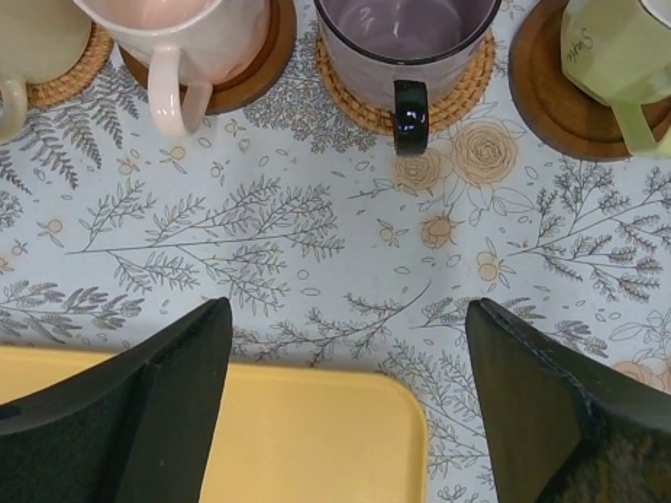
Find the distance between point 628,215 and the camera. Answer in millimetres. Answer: 330 mm
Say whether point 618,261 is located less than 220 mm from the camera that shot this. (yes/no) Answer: No
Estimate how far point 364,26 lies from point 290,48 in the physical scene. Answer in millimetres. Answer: 46 mm
